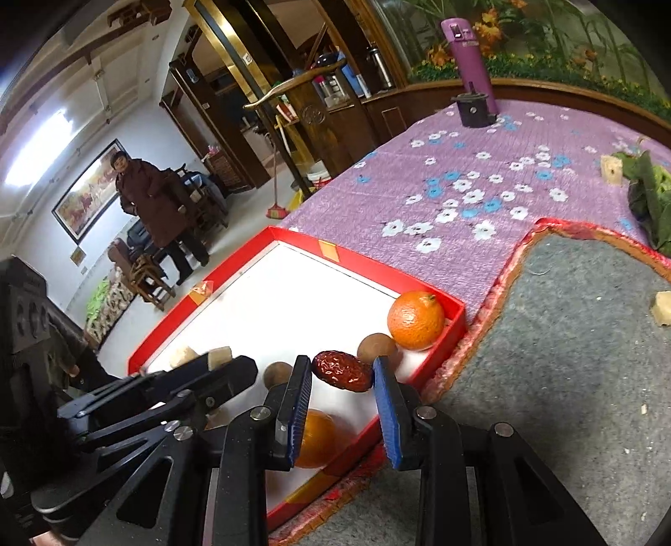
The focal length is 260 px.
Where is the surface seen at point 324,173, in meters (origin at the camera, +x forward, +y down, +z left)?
(1.738, -0.918, 0.098)

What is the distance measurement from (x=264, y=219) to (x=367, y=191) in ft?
7.91

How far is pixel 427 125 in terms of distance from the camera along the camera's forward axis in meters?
0.40

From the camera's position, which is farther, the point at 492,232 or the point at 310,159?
the point at 310,159

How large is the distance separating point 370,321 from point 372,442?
0.290 feet

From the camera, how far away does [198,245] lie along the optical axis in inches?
100.57

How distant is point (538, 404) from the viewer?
0.322 feet

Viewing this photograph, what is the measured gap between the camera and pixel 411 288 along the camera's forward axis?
169 mm

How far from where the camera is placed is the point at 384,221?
0.873ft

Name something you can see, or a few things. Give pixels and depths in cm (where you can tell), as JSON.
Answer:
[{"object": "brown round fruit", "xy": [376, 347], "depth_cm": 14.5}, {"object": "red date", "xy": [342, 371], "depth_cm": 11.7}, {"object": "grey mat", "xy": [587, 357]}]

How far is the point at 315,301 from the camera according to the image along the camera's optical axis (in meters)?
0.22

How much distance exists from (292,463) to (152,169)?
2.99 m

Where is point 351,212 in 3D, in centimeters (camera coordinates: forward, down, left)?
(30.5, -10.6, -1.7)

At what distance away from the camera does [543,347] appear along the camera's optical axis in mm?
114

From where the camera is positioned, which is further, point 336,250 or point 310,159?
point 310,159

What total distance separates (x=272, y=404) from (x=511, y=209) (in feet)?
0.83

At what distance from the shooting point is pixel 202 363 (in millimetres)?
140

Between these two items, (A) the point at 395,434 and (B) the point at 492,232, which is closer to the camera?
(A) the point at 395,434
